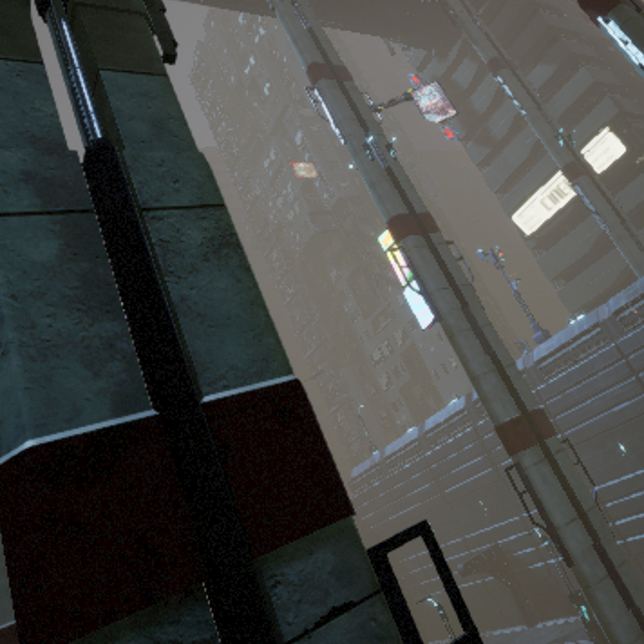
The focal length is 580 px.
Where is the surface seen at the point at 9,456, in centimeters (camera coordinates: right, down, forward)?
(-189, 80, 372)

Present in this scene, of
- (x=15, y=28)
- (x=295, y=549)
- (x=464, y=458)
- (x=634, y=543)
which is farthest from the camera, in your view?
(x=464, y=458)

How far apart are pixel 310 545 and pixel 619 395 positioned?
99.1 feet

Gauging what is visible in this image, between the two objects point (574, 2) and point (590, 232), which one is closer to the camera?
point (590, 232)

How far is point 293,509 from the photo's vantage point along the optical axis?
13.7 ft

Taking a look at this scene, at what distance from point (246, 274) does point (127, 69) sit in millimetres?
2577

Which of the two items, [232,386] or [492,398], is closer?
[232,386]

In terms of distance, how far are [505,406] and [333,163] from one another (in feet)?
172

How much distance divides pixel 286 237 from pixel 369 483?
128ft

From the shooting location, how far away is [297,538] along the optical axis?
410 centimetres

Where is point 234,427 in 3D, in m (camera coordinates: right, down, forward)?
(-0.62, 0.74, 4.28)

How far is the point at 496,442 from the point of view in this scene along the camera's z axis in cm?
3743

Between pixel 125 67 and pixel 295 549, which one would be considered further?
pixel 125 67

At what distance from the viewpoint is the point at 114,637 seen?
11.3 feet

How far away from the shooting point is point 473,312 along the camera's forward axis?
880 inches

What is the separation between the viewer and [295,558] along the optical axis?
4069 mm

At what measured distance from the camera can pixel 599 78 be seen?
39.7m

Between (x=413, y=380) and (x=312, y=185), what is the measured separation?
27.2m

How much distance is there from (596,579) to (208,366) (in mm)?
18654

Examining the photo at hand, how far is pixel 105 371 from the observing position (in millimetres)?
4115

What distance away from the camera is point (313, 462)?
4.42 metres

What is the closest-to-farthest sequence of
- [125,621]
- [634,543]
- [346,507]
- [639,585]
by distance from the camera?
1. [125,621]
2. [346,507]
3. [639,585]
4. [634,543]

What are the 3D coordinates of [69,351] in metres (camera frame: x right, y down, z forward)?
(-1.71, 0.18, 4.07)
